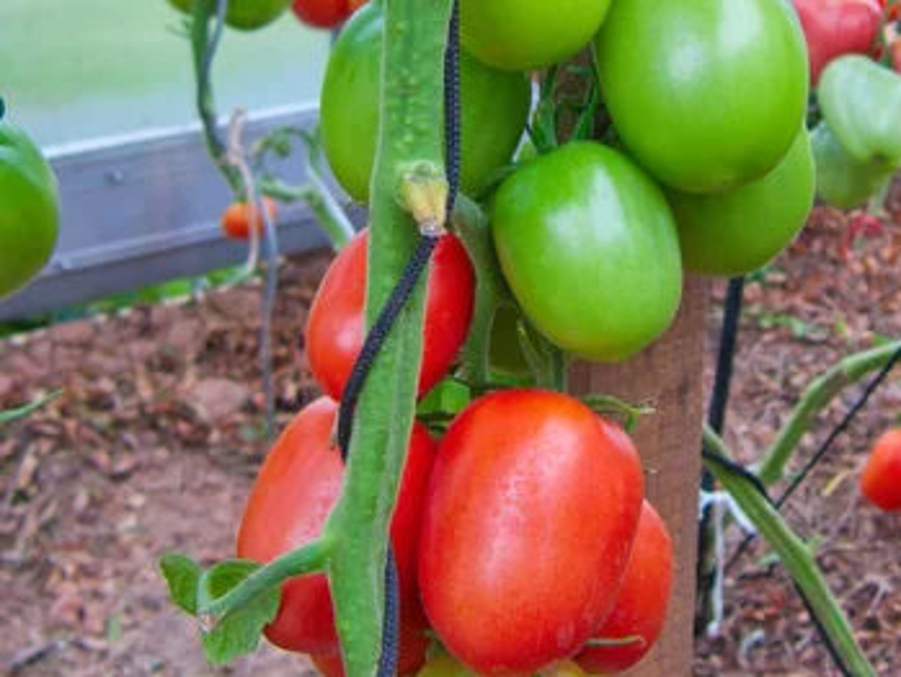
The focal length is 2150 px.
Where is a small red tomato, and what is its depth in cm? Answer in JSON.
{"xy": [305, 515], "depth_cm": 55.5}
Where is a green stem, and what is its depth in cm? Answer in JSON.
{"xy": [848, 660], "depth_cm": 97.2}
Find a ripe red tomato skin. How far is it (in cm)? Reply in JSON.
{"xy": [527, 531], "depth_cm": 53.3}
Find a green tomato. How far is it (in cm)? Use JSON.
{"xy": [703, 63], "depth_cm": 54.2}
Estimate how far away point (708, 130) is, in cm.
54.4
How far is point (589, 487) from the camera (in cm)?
54.2
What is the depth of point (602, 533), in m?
0.544
